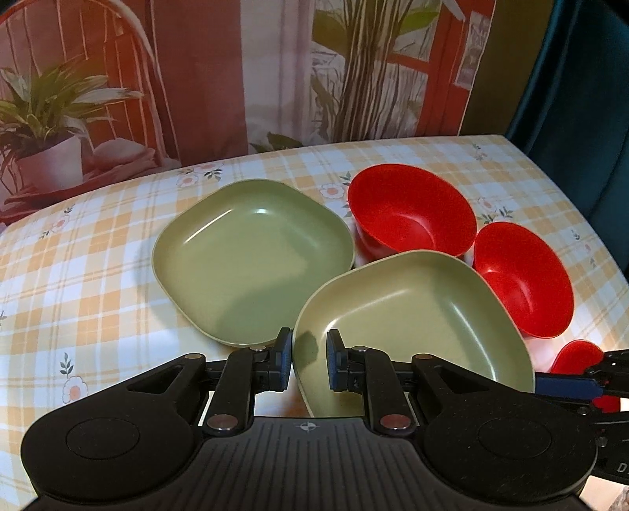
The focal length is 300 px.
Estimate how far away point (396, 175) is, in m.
0.269
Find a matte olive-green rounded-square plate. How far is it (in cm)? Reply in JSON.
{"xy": [241, 261], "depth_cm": 25.1}
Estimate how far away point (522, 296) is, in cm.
23.5
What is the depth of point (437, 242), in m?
0.266
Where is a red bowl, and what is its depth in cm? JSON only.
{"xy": [523, 270], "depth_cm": 23.7}
